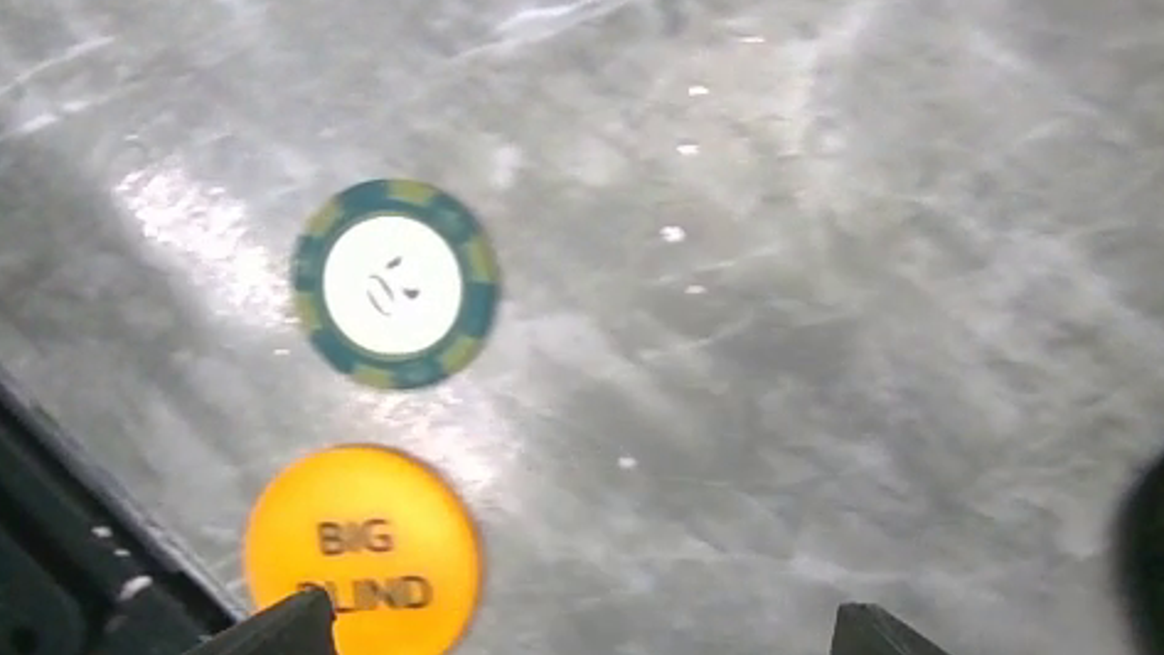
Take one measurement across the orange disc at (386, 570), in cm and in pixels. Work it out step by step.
True span: about 5.0 cm
Edges: (272, 478), (463, 633)
Span in pixels = sqrt((463 - 272)^2 + (633 - 478)^2) = 246 px
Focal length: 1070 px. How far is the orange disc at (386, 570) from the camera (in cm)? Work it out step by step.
Depth = focal length * true span / span in pixels = 1070 * 5.0 / 246 = 21.7 cm
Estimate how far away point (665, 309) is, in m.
0.204
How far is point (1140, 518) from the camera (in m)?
0.191
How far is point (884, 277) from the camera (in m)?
0.198
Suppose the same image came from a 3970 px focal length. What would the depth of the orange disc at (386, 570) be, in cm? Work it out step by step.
Depth = focal length * true span / span in pixels = 3970 * 5.0 / 246 = 80.7 cm
